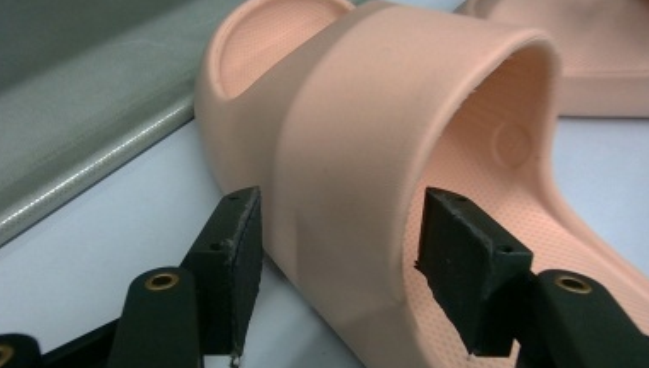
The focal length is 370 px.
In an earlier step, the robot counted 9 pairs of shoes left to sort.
**Question:** Give me the direct distance from the strap at (350, 115) to the spot at pixel (259, 295). Measure in inches. Roughly is fine. Number only.
**Answer:** 3

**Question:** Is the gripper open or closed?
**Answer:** The gripper is open, with its two fingers apart.

**Question:** Quick sanity check: the spot at pixel (373, 41) more than 6 in out from the camera? True or false?
**Answer:** False

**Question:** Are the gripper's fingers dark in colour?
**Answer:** Yes, they are black.

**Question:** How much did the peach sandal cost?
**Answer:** Can't tell from the photo.

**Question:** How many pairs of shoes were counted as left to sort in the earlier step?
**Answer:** 9 pairs

**Question:** is the spot at pixel (259, 295) further away than 8 in from cam
True or false?
**Answer:** False

**Question:** What distance separates the strap at (350, 115) from the camera, in inches? Roughly is fine. Number only.
**Answer:** 4

